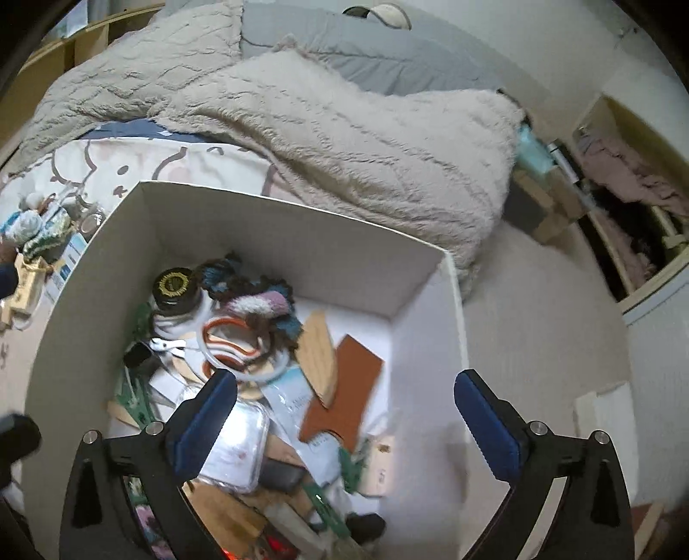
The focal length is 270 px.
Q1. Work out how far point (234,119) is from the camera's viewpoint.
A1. About 30.9 cm from the camera.

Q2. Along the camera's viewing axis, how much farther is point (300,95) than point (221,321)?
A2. 14.8 cm more distance.

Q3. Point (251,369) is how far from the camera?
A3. That's 19.1 cm.

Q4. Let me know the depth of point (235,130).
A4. It's about 31.9 cm away.

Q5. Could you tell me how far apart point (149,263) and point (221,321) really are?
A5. 9.7 cm or so.

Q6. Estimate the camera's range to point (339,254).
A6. 21.0 cm from the camera.

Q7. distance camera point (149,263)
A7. That's 20.0 cm.

